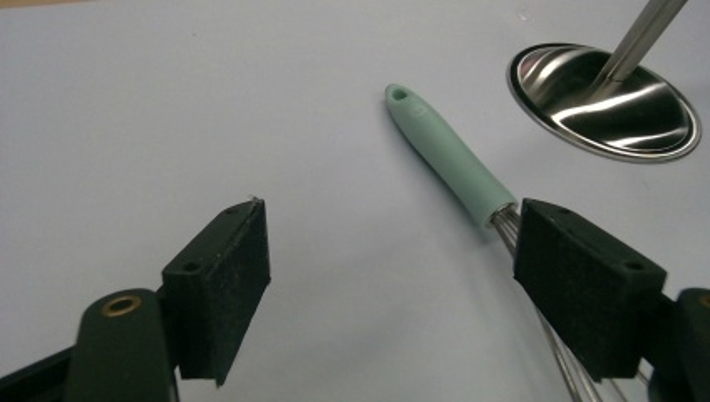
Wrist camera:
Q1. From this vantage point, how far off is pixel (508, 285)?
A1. 186 millimeters.

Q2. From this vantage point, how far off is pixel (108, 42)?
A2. 288 millimeters.

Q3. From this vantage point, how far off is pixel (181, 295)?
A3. 67 millimeters.

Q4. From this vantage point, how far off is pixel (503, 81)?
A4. 294 millimeters.

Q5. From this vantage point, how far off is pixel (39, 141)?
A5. 222 millimeters.

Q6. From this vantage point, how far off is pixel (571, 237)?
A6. 79 millimeters.

